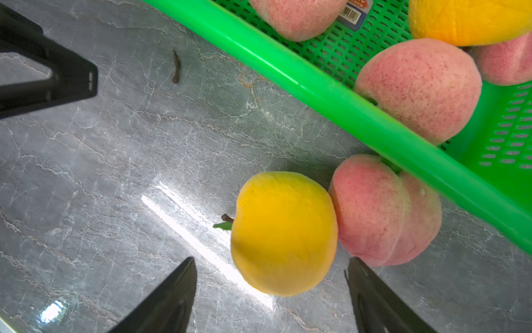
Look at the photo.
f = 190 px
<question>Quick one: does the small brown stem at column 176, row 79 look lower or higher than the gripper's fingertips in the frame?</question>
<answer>Higher</answer>
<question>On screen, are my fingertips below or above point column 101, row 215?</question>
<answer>Below</answer>
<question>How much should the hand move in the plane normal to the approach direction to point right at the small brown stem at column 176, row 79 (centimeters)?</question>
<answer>Left: 9.2 cm and up: 7.5 cm</answer>
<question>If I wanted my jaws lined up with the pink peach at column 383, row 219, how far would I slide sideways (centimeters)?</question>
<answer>Right: 6.6 cm</answer>
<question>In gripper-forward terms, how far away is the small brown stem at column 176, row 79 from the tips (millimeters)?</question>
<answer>About 132 mm</answer>
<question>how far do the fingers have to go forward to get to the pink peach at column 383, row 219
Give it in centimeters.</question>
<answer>About 2.3 cm</answer>
